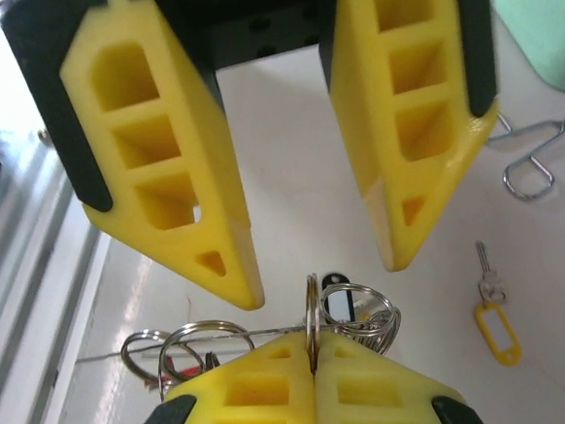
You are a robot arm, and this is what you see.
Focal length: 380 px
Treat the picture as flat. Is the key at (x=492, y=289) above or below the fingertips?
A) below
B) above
B
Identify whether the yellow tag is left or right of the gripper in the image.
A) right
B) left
A
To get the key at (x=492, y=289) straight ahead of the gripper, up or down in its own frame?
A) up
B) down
B
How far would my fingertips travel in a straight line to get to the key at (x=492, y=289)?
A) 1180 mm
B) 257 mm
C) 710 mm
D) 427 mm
B
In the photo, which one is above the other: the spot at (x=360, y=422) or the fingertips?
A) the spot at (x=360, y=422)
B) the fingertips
B
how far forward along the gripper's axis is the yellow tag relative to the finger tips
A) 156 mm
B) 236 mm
A
